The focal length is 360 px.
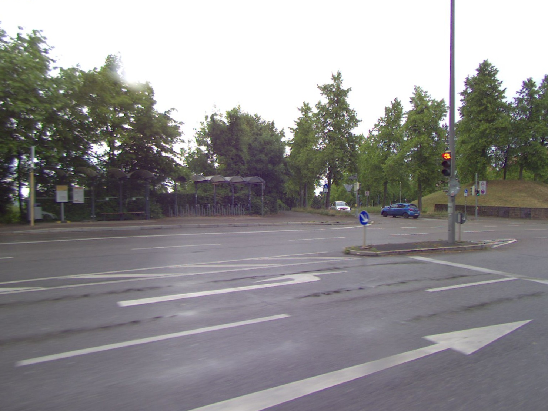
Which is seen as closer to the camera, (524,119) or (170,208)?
(170,208)

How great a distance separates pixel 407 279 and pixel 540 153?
50.3 m

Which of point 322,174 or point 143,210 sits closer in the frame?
point 143,210

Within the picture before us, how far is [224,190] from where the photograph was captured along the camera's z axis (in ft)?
91.5

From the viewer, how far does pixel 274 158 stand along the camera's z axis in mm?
29770

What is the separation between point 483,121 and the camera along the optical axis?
160 feet

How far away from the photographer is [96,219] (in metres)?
18.8

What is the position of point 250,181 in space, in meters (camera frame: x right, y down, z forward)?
(-1.98, -1.87, 30.19)

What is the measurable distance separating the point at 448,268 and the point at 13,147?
677 inches

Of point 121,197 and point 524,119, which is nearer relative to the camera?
point 121,197

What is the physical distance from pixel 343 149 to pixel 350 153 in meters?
1.44

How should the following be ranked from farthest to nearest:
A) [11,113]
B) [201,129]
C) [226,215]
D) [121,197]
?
1. [201,129]
2. [226,215]
3. [121,197]
4. [11,113]

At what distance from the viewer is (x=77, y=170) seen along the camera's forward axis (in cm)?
2127

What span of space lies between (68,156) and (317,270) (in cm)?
1756

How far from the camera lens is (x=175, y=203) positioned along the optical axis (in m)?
23.7

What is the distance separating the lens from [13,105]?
1440 centimetres

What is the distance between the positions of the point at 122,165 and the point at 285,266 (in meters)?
16.7

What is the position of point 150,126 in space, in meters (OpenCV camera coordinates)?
(-6.80, -4.16, 19.54)

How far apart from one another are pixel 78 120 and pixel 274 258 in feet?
52.6

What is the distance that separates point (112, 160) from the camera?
20904mm

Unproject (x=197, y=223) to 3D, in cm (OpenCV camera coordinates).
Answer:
(-404, 89, 1877)

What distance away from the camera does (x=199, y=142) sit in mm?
28990

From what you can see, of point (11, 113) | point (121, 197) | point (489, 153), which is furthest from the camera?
point (489, 153)
